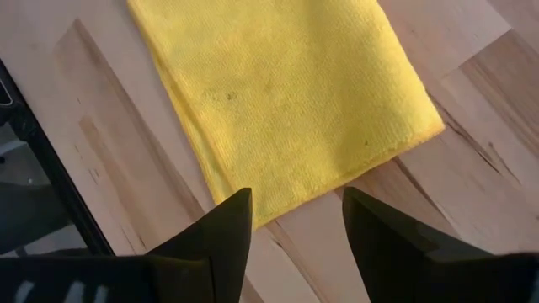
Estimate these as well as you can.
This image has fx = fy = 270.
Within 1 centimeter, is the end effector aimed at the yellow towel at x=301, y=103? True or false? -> False.
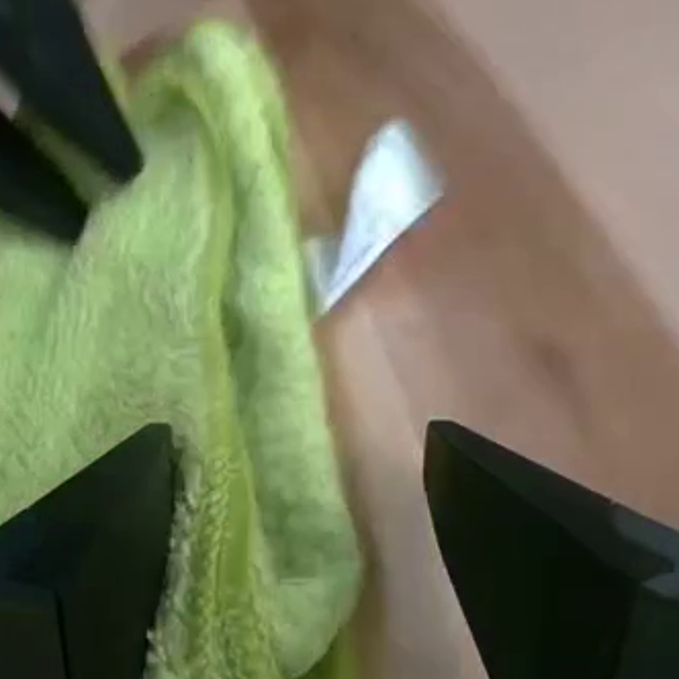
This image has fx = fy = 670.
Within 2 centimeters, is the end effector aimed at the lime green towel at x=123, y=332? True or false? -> False.
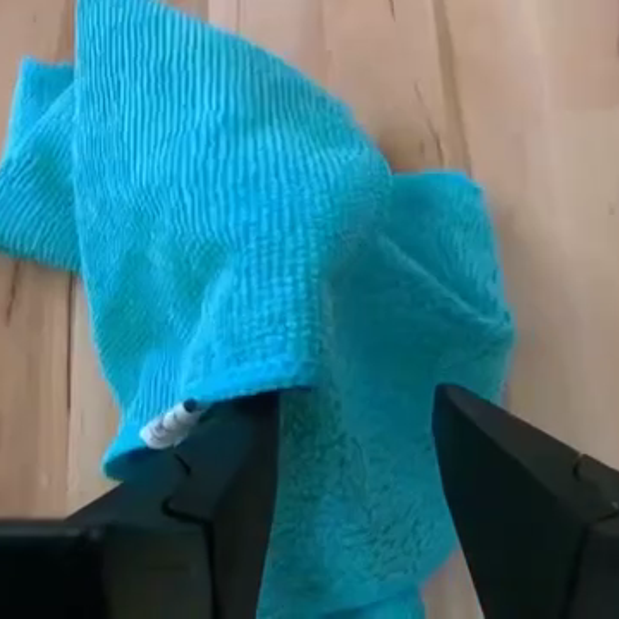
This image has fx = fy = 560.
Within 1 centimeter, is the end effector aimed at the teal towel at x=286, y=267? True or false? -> False.
